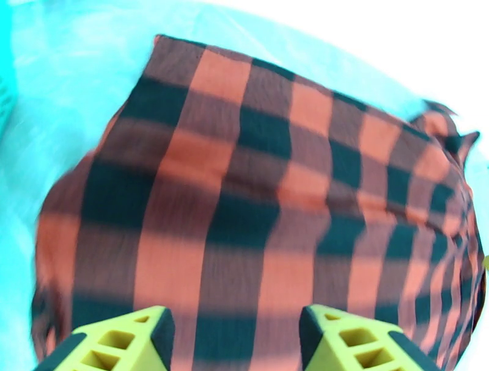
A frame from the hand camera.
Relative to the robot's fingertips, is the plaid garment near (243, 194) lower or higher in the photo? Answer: higher
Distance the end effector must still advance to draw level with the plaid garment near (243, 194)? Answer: 8.8 cm
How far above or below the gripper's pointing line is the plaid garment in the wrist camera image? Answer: up: 0.6 cm
